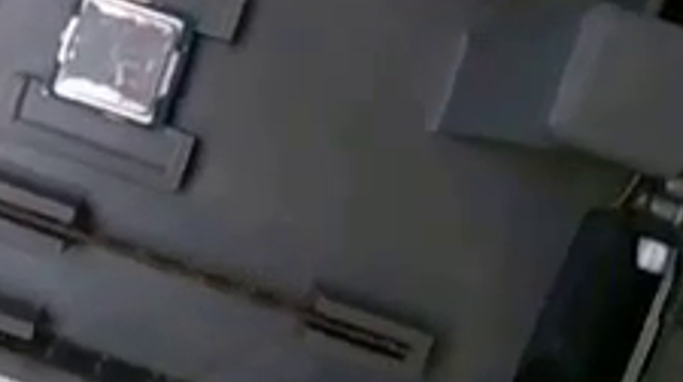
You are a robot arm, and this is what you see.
<question>Find the true width of the processor chip at <122, 46>.</question>
<answer>About 36 mm.</answer>
<question>Based on this photo, what's the distance between the grey parts tray at <201, 219> and the processor chip at <122, 46>?</question>
<answer>About 58 mm.</answer>
<question>Find the depth of the grey parts tray.</question>
<answer>About 366 mm.</answer>
